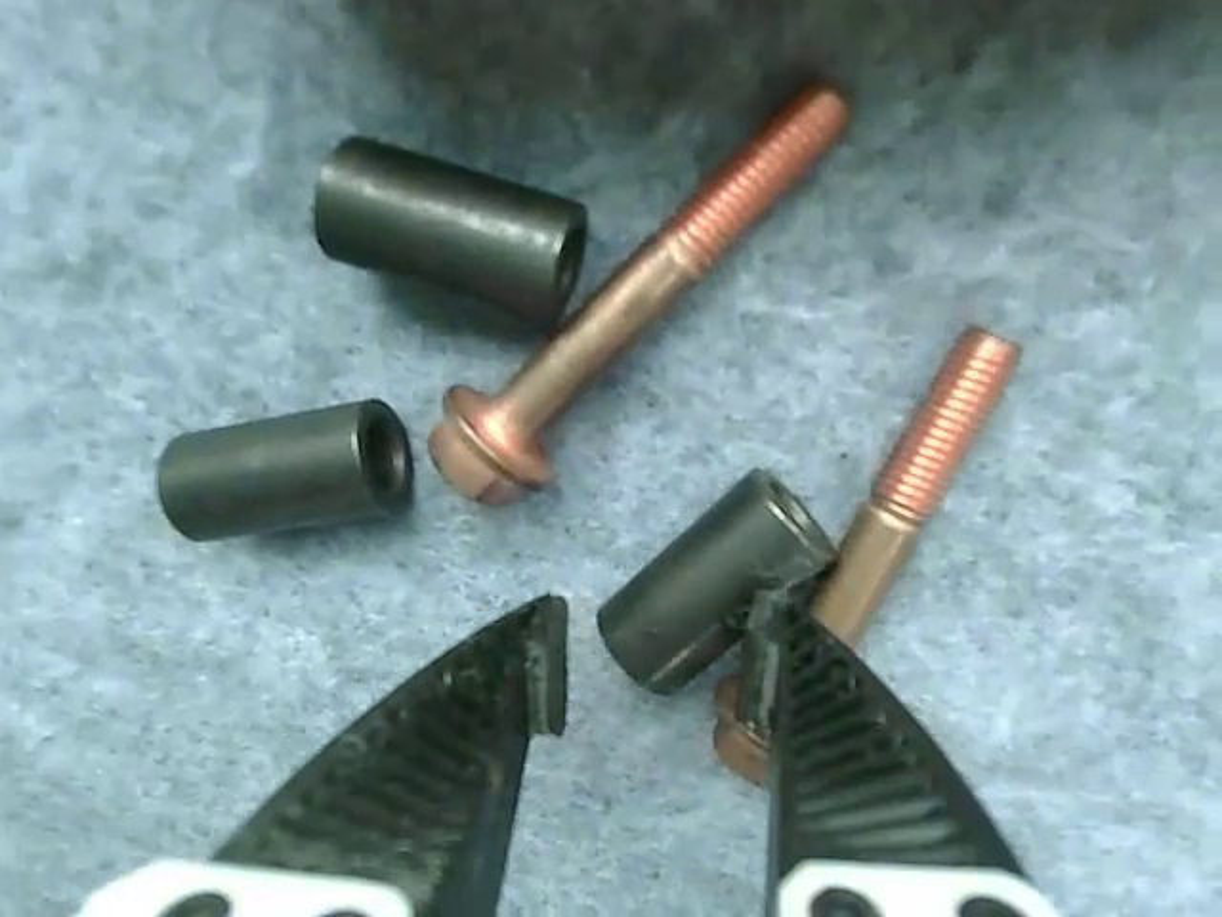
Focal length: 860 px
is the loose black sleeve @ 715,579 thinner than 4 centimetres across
Yes
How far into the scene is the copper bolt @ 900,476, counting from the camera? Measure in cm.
12.3 centimetres
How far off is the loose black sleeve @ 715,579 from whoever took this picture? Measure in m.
0.123 metres
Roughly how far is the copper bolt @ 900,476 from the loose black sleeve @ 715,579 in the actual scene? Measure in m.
0.030 metres
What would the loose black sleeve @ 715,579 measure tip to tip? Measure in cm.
3.6 centimetres
